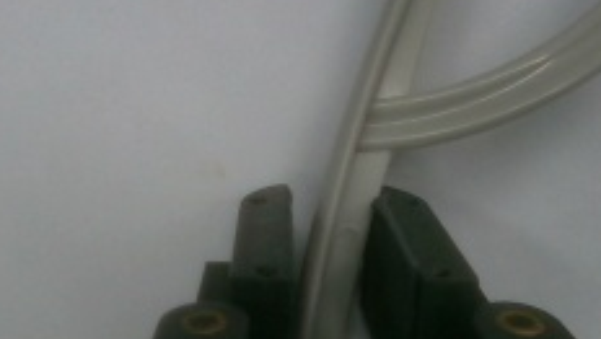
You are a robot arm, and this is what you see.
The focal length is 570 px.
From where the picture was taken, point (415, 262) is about 70 millimeters away.
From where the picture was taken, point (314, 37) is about 121 millimeters away.
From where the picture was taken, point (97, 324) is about 110 millimeters away.
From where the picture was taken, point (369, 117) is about 84 millimeters away.
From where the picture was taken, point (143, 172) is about 116 millimeters away.
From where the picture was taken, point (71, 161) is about 118 millimeters away.
